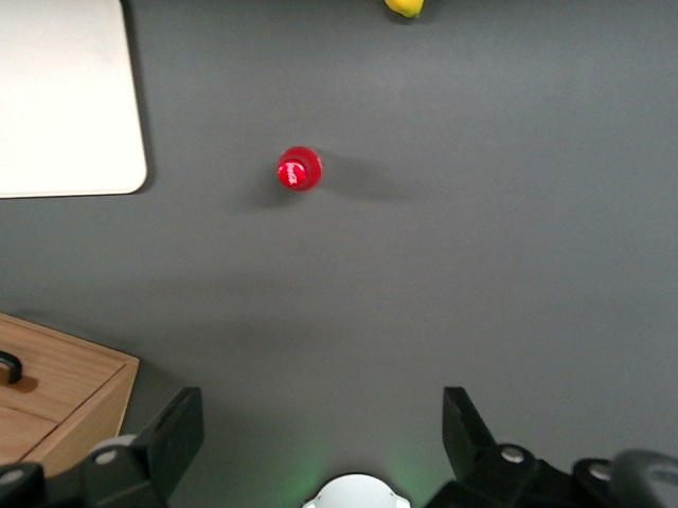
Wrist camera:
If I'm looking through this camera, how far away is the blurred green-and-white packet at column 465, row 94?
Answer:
This image doesn't seem to have a blurred green-and-white packet in it.
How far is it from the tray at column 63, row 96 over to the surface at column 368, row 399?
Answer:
0.619 m
